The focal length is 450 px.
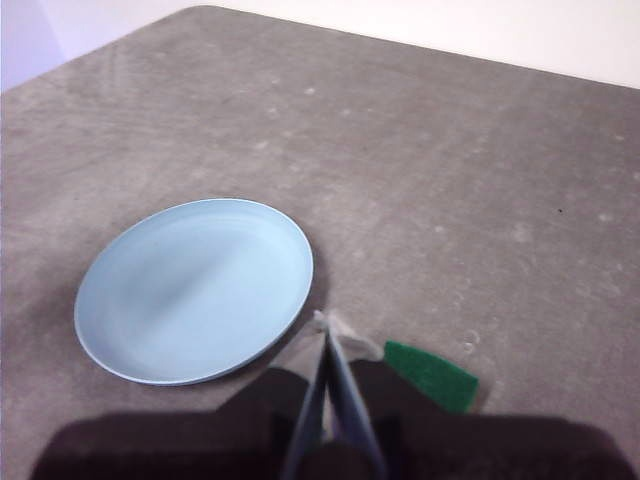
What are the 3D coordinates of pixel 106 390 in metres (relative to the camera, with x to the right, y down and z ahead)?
(-0.171, 0.118, 0.351)

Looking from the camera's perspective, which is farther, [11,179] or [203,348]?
[11,179]

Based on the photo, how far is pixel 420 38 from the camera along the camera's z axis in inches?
28.32

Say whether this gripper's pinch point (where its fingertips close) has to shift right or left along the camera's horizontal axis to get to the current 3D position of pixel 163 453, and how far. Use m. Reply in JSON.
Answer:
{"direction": "left", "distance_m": 0.019}

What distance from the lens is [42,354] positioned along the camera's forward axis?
0.376 meters

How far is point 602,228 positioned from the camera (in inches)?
16.87

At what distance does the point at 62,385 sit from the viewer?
356mm

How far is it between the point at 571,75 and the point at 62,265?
2.213 ft

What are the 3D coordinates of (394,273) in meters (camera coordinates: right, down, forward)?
(0.060, 0.032, 0.408)

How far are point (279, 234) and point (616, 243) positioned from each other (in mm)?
311

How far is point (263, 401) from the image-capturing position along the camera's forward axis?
82 millimetres

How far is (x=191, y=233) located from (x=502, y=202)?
316 mm

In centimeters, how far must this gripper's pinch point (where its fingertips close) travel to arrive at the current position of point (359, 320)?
24.8

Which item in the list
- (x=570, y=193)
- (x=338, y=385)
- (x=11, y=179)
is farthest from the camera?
(x=11, y=179)

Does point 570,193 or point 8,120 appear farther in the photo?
point 8,120

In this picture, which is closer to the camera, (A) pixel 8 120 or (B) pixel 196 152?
(B) pixel 196 152

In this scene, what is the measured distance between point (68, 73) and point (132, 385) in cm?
61.5

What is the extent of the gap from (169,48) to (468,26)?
19.49 inches

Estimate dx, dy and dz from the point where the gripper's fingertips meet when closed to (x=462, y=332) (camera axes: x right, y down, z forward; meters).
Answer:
(0.108, 0.050, 0.229)

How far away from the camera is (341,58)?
714mm

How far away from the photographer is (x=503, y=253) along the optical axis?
1.365 feet

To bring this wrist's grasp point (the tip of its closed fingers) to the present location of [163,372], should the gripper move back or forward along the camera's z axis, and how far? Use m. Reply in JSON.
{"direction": "forward", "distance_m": 0.211}

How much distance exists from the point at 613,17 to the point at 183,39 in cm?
66.4

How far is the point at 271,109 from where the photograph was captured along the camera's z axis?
61.9cm

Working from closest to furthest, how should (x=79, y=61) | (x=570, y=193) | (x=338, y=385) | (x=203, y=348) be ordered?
1. (x=338, y=385)
2. (x=203, y=348)
3. (x=570, y=193)
4. (x=79, y=61)

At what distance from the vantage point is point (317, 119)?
0.595 meters

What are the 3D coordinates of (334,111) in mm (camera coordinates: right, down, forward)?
(9, -171, 606)
